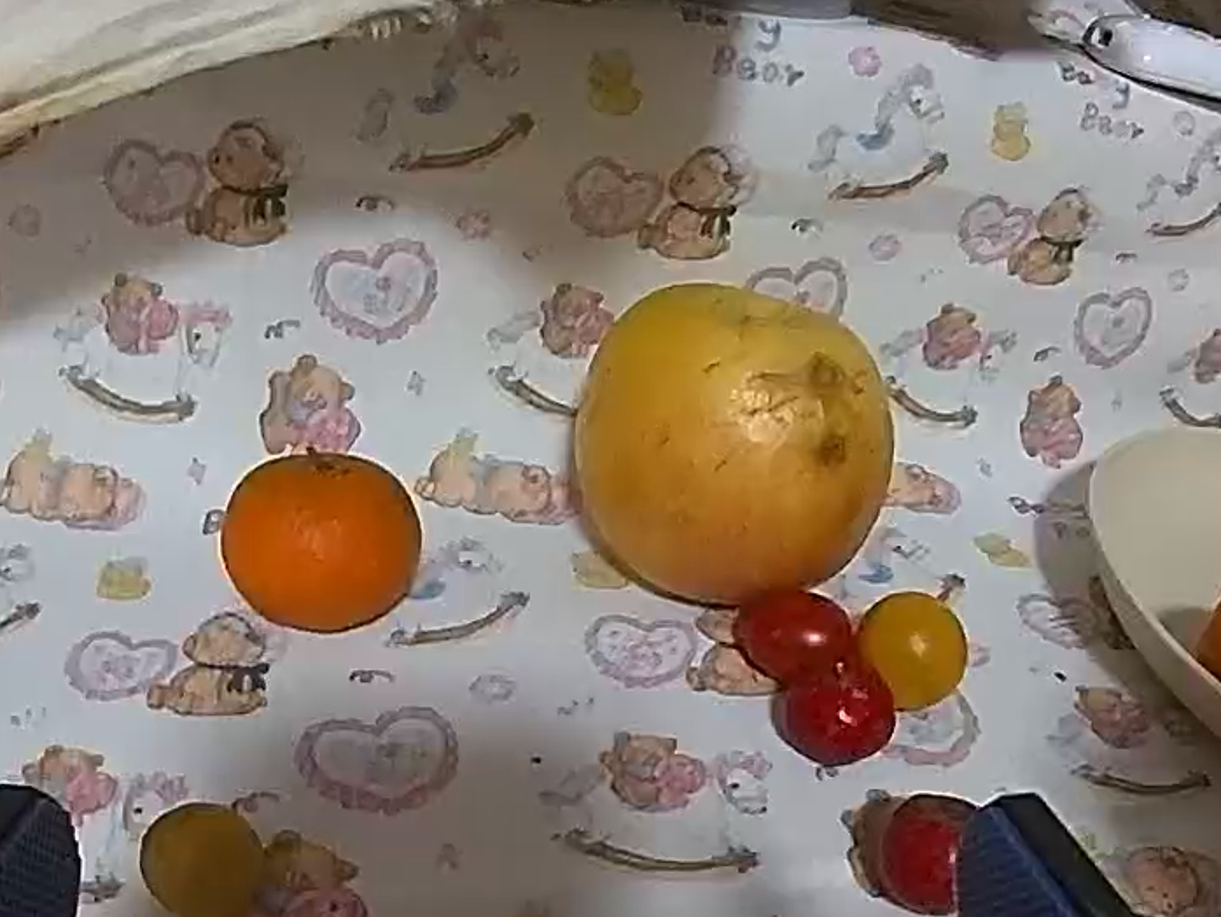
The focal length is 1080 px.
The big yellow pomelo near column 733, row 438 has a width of 0.083 metres.
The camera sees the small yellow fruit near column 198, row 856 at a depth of 0.188 metres.
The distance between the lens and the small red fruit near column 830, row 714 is 0.234 metres.
